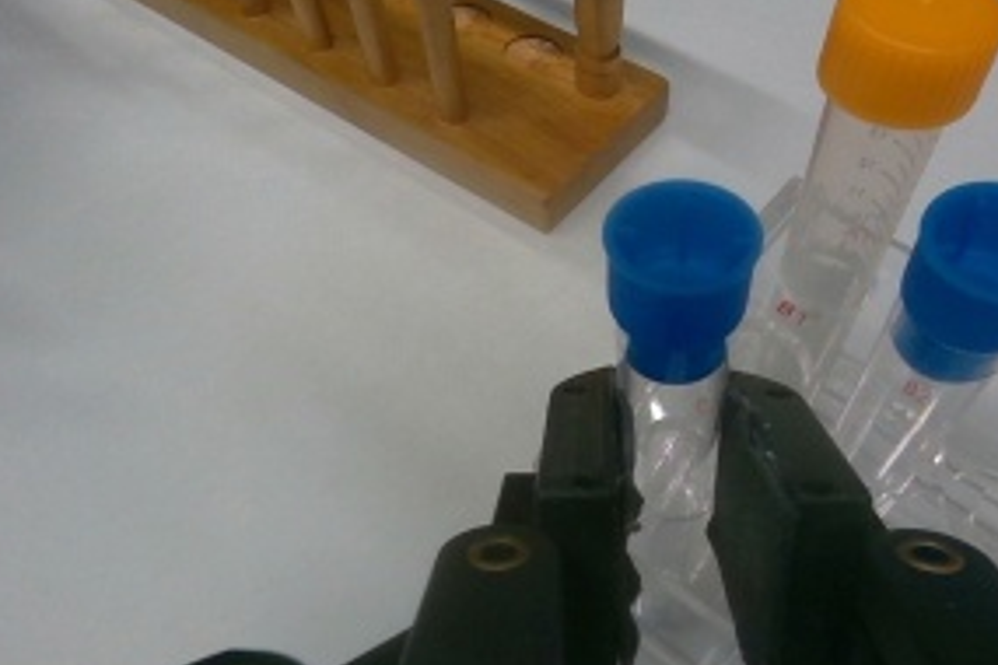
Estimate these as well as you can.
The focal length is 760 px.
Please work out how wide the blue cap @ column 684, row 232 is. 0.5 in.
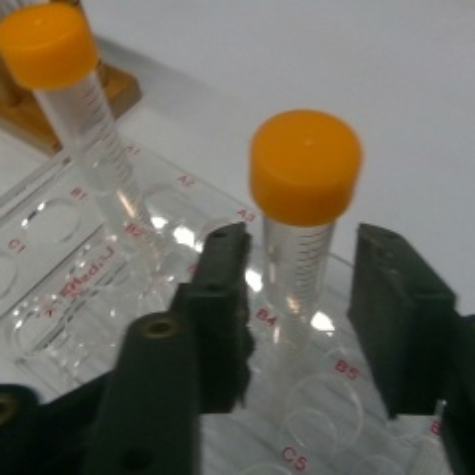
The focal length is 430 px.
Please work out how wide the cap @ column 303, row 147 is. 0.7 in.
